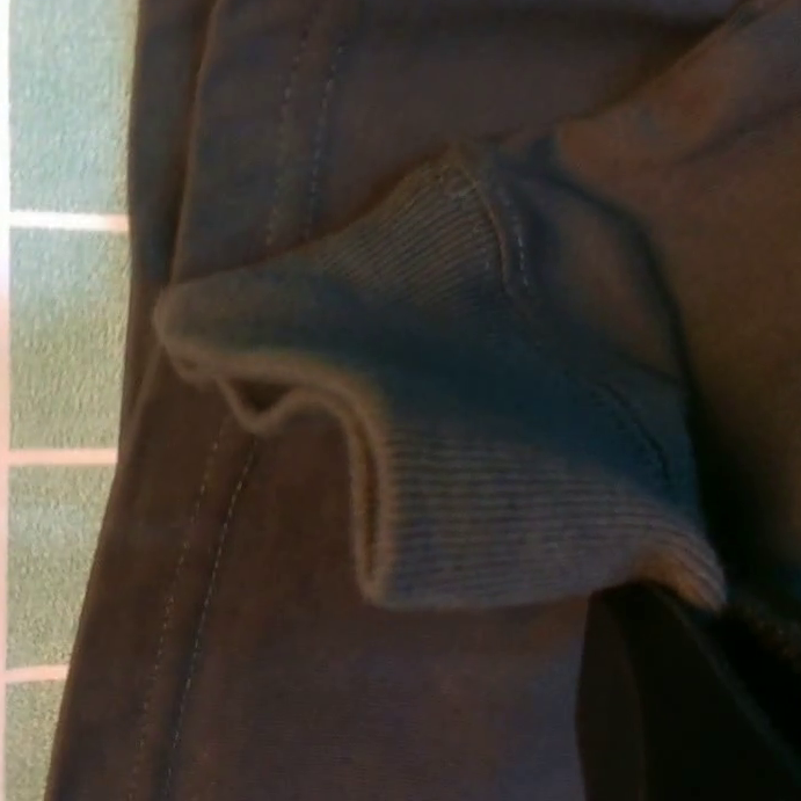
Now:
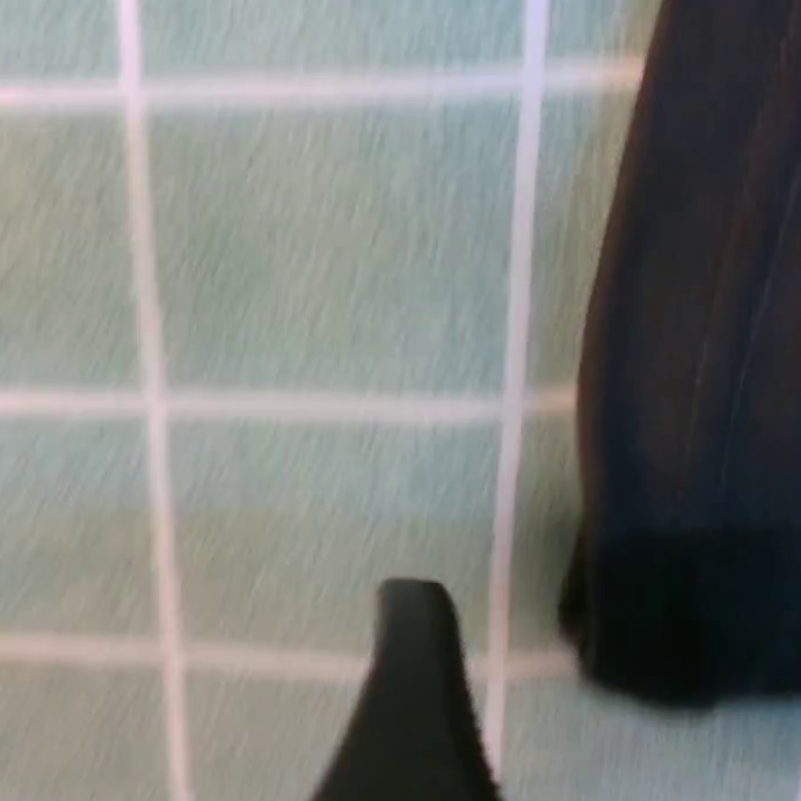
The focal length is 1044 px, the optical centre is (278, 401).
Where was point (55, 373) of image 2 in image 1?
out of view
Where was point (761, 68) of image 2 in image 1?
[148, 662]
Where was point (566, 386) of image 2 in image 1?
out of view
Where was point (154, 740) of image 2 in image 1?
out of view
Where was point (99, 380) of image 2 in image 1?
out of view
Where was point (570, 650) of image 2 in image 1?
out of view
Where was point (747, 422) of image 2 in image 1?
out of view
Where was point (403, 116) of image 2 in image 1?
out of view
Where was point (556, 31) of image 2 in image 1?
[14, 639]
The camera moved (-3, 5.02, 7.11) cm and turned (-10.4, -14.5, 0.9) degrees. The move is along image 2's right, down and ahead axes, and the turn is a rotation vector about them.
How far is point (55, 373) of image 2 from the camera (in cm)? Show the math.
In image 1: out of view, so can't triangulate
Depth by eye ≈ 14.2 cm
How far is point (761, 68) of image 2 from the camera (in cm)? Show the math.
In image 1: (148, 662)
Lens distortion: small
Without the rotation = (148, 662) rotated by (10.4, 14.5, -0.9) degrees = (417, 466)
Parallax in y = 466 − 68 = 398 px
Pixels from centre = 466 − 401 = 65 px
Depth = (focal length × move down − pixels from centre × move ahead) / parallax = (1044 × 5.02 − 65 × 7.11) / 398 = (5240.88 − 462.15) / 398 = 4778.73 / 398 = 12.0 cm
